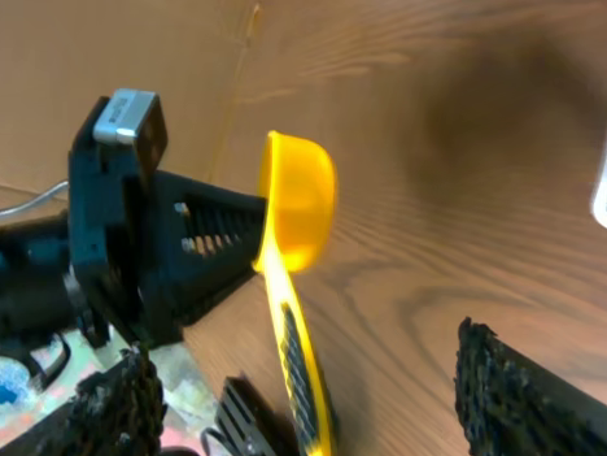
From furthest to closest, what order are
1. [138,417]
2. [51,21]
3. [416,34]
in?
[51,21]
[416,34]
[138,417]

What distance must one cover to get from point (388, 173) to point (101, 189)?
269 millimetres

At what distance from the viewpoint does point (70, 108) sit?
27.74 inches

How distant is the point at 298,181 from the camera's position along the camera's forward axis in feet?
0.57

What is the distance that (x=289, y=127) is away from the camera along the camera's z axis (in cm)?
58.1

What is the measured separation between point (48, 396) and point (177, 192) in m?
0.78

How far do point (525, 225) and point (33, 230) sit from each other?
265 mm

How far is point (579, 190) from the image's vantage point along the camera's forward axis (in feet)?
0.78

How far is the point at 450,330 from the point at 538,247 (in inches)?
3.14

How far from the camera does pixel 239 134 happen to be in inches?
29.70

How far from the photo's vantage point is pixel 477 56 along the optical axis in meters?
0.32

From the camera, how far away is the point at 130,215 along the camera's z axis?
6.65 inches

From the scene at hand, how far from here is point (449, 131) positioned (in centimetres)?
33.0

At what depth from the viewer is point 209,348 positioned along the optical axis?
0.64m

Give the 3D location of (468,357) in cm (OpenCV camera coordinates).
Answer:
(3.6, 2.8, 9.2)

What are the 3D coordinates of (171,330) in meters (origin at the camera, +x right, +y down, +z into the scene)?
(-0.062, 0.048, 0.195)

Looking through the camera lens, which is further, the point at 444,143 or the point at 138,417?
the point at 444,143

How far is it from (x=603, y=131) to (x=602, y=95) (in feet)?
0.07

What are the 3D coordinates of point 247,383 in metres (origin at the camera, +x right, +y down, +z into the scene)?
(-0.070, 0.191, 0.516)

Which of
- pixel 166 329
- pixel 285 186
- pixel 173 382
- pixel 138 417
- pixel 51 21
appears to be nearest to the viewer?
pixel 138 417

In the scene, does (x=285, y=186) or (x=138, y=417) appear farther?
(x=285, y=186)

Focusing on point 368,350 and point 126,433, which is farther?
point 368,350

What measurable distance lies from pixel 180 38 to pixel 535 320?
75.4 centimetres
